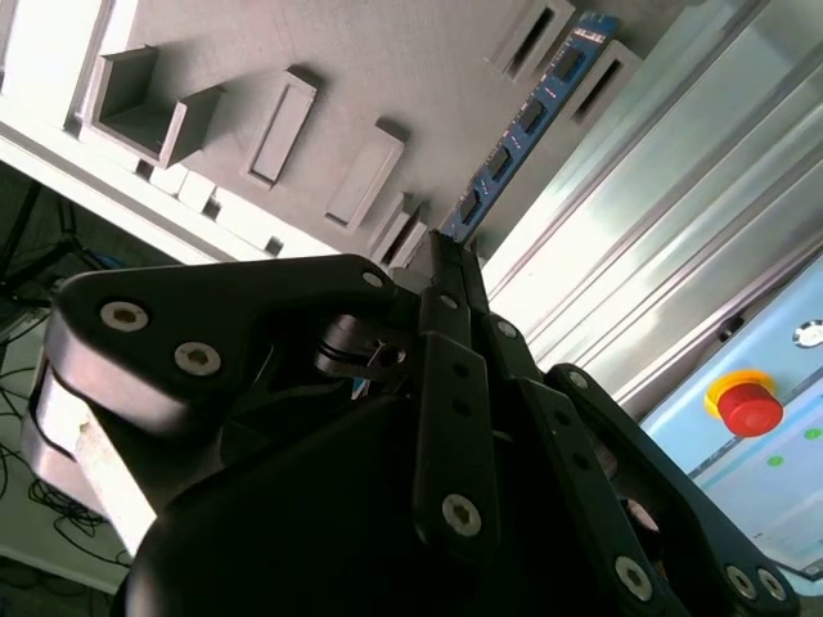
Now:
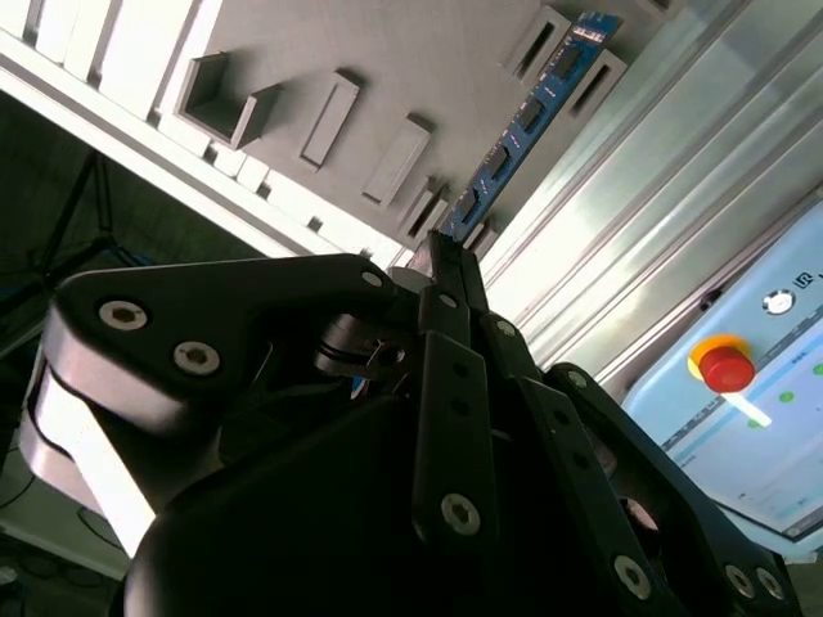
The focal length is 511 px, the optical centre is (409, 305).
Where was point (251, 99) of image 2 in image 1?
[180, 105]
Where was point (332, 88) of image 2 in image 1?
[283, 89]
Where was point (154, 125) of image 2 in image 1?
[74, 134]
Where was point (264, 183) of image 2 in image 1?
[211, 200]
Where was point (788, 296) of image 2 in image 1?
[821, 328]
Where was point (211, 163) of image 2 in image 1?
[147, 179]
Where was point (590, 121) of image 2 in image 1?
[595, 127]
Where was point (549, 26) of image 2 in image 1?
[548, 13]
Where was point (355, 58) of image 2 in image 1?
[311, 53]
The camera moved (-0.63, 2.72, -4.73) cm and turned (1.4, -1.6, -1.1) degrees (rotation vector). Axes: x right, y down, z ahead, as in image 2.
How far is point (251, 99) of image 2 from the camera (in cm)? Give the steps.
In image 1: (180, 105)
Lens distortion: small
With the camera's turn undone = (180, 105) rotated by (-1.4, 1.6, 1.1) degrees = (203, 117)
Parallax in x = 203 - 251 = -48 px
Pixels from centre = 203 - 409 = -206 px
Depth = (focal length * move right - pixels from centre * move ahead) / parallax = (511 * (-0.63) - (-206) * (-4.73)) / (-48) = (-321.93 - 974.38) / (-48) = -1296.31 / (-48) = 27.0 cm
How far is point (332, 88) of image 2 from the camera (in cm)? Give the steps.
In image 1: (283, 89)
Lens distortion: small
With the camera's turn undone = (283, 89) rotated by (-1.4, 1.6, 1.1) degrees = (303, 103)
Parallax in x = 303 - 332 = -29 px
Pixels from centre = 303 - 409 = -106 px
Depth = (focal length * move right - pixels from centre * move ahead) / parallax = (511 * (-0.63) - (-106) * (-4.73)) / (-29) = (-321.93 - 501.38) / (-29) = -823.31 / (-29) = 28.4 cm
